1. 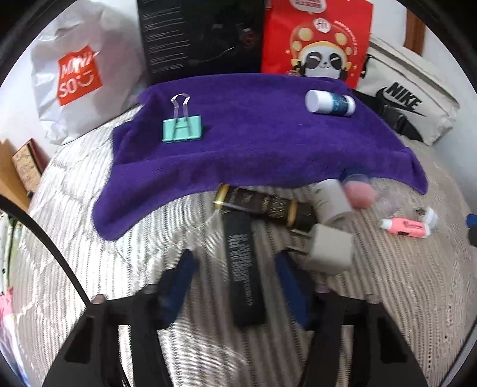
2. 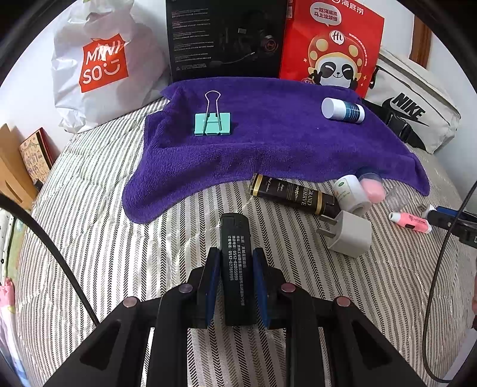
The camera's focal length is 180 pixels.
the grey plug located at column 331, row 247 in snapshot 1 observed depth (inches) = 4
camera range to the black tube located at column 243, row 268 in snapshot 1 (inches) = 4
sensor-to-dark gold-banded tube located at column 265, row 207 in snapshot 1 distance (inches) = 5
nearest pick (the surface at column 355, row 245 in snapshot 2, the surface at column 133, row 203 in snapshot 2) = surface at column 355, row 245 in snapshot 2
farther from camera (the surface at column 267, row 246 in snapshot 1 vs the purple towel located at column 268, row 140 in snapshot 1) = purple towel located at column 268, row 140 in snapshot 1
